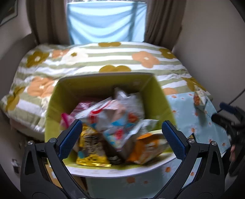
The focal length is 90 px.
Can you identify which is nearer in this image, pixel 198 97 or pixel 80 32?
pixel 198 97

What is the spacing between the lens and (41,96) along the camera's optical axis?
1.627ft

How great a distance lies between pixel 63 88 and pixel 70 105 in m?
0.066

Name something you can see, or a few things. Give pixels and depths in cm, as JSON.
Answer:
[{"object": "pale snack packet", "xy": [198, 98], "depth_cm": 32.2}, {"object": "yellow-green box", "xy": [98, 85], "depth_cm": 28.6}]

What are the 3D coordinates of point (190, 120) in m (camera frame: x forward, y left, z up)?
(0.329, -0.311, -0.116)

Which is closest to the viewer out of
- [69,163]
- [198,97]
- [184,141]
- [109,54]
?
[184,141]

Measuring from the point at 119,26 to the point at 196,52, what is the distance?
1.080m

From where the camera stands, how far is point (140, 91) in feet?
1.111

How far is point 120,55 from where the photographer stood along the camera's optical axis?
859mm

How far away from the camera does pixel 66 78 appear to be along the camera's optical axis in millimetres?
243

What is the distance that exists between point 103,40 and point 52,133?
138.8 centimetres

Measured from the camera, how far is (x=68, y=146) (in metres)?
0.069

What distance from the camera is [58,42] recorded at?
964mm

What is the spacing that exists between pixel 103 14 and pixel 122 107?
1316 millimetres

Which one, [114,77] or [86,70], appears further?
[86,70]

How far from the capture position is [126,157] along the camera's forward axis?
191 millimetres

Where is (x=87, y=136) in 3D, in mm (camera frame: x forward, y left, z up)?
(200, 82, -102)

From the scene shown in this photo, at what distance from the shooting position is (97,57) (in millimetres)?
822
